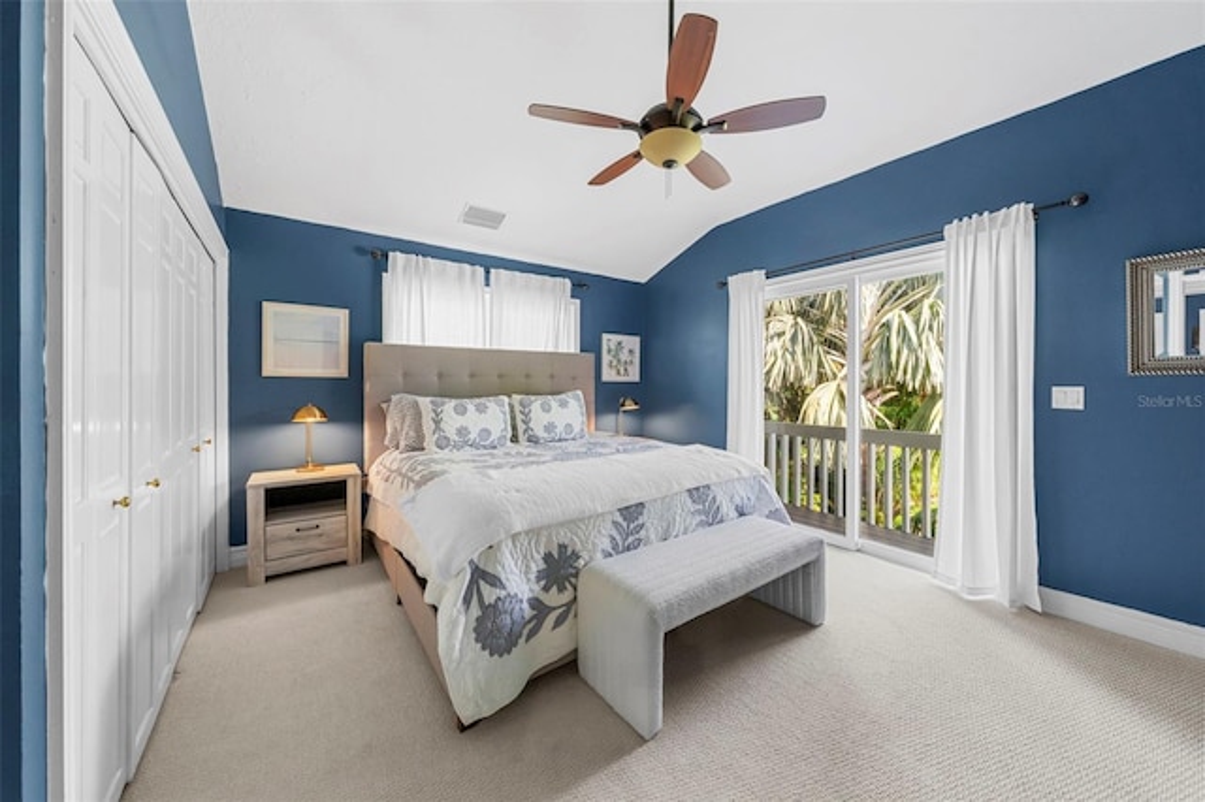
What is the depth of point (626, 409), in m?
4.594
